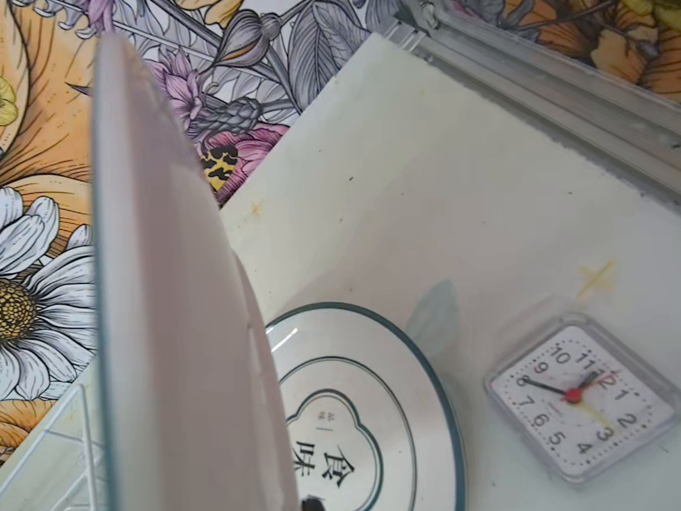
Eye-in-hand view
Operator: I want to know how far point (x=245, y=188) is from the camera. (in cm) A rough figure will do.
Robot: 46 cm
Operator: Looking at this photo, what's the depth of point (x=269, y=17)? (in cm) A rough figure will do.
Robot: 41 cm
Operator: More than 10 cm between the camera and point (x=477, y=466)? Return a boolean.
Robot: True
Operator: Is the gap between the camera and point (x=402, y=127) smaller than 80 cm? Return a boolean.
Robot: True
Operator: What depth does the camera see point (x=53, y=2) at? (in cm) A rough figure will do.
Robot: 32 cm
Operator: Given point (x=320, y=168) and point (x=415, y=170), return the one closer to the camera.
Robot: Point (x=415, y=170)
